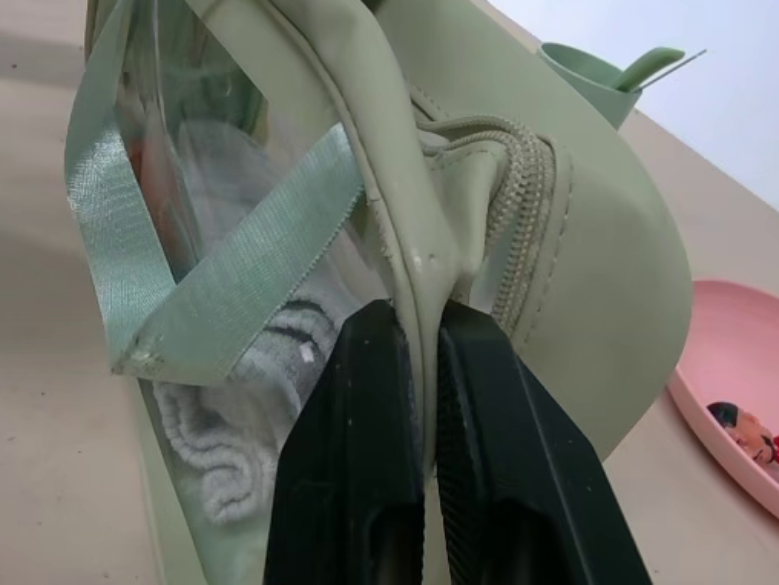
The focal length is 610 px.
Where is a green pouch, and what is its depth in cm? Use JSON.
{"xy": [440, 165], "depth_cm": 11.0}
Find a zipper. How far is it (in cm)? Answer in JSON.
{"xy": [522, 201], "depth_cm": 10.4}
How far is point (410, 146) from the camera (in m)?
0.100
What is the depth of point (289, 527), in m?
0.061
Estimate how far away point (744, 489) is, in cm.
27.0
